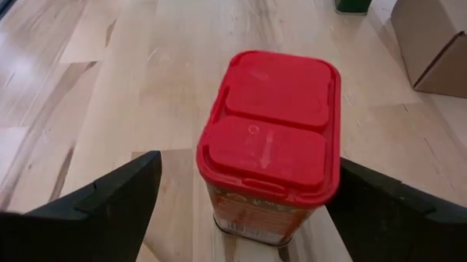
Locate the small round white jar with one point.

This photo doesn't show any small round white jar.

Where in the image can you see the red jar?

<269, 140>

